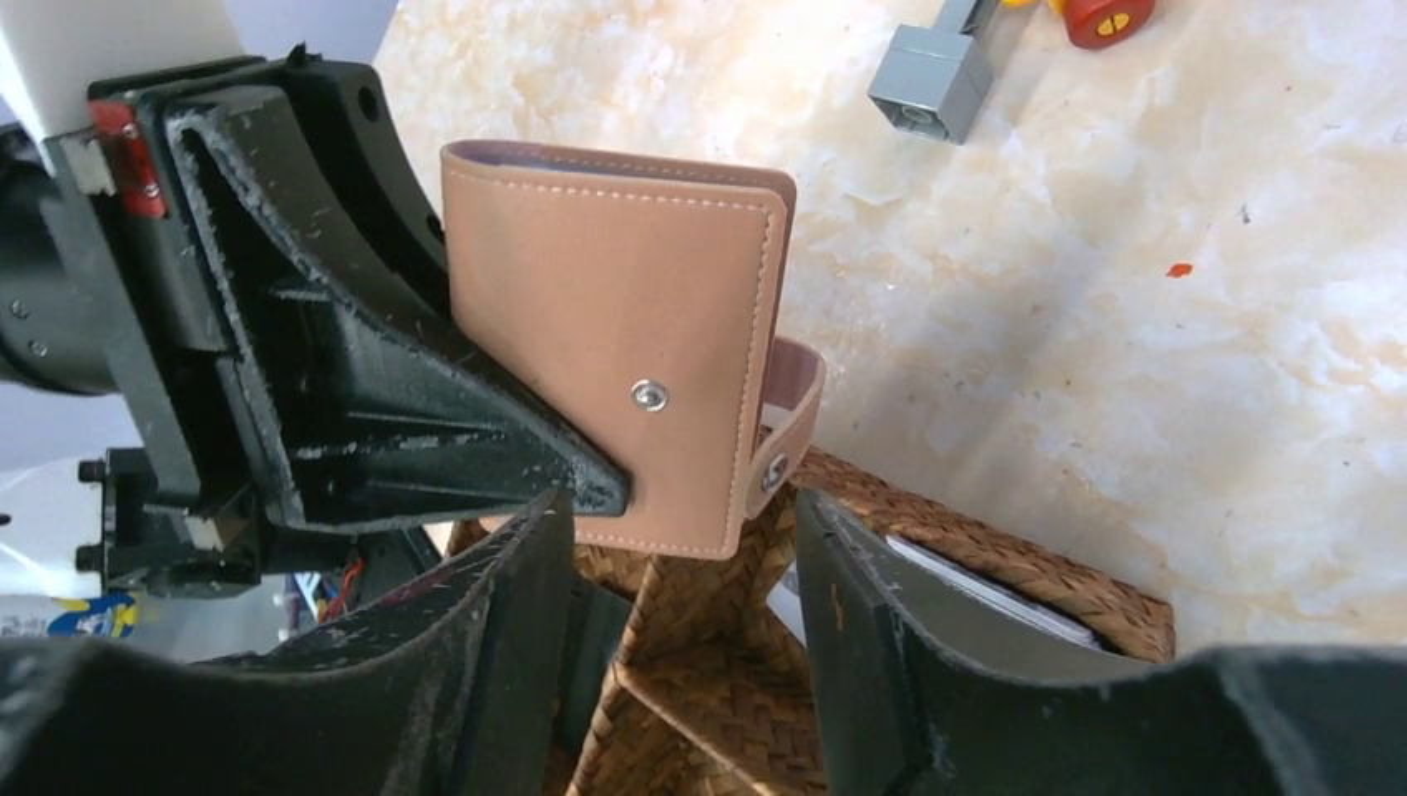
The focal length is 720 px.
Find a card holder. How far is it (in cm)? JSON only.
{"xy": [618, 249], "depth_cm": 14.9}
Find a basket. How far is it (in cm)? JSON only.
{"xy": [705, 730], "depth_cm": 24.2}
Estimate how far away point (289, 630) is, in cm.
53.4
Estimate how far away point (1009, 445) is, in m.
0.265
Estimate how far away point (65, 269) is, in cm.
14.8
